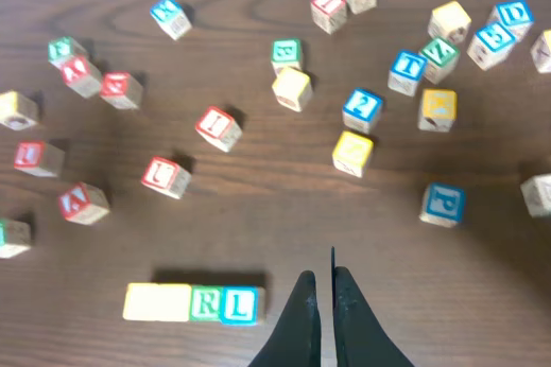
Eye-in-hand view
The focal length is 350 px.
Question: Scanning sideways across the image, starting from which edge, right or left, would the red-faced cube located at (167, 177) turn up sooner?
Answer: left

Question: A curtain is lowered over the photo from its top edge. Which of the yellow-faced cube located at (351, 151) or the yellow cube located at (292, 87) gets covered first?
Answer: the yellow cube

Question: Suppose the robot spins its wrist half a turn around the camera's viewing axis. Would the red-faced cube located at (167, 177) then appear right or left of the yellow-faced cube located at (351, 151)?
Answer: right

